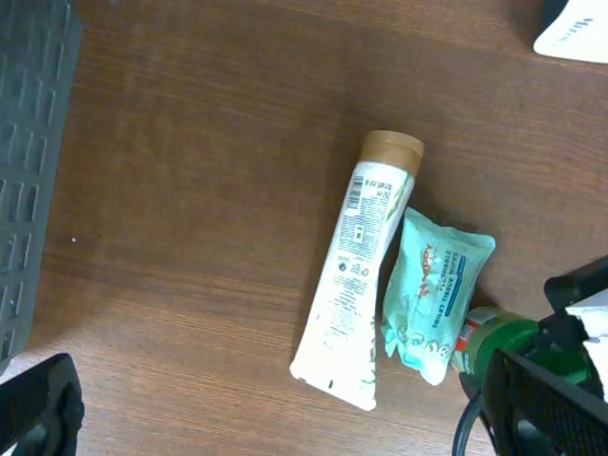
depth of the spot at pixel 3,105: 24 centimetres.
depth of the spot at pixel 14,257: 29 centimetres.
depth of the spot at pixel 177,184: 35 centimetres.
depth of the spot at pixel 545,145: 37 centimetres.
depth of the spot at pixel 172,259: 35 centimetres.
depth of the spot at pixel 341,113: 36 centimetres.
